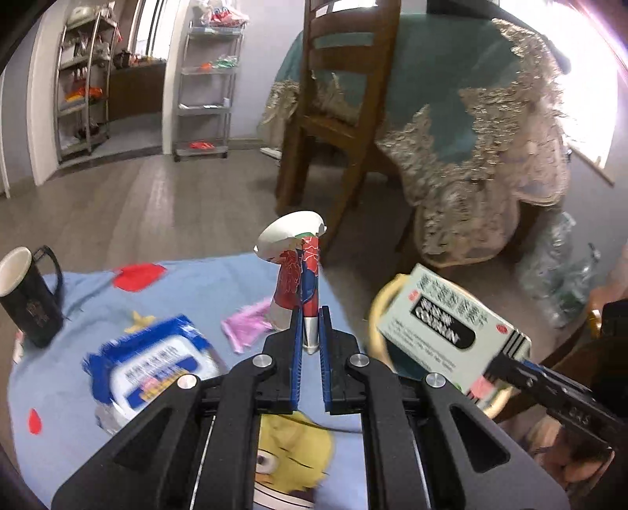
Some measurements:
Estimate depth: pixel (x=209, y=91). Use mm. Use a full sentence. Seen from the camera, pixel (x=209, y=91) lies at a depth of 1120 millimeters.
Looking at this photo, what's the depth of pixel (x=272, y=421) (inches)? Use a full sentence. From the viewpoint of this photo, pixel (x=272, y=421) is 7.9 inches away.
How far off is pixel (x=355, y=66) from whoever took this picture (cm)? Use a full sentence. The distance from the camera to pixel (x=355, y=66) is 42.3 centimeters.
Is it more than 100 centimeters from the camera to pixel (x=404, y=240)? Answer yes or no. no
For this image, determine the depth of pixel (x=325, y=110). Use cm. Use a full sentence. Pixel (x=325, y=110) has a depth from the camera of 63.1 centimeters.
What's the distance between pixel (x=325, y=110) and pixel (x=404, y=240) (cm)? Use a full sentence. Taking depth into account, pixel (x=325, y=110) and pixel (x=404, y=240) are 54.3 centimeters apart.
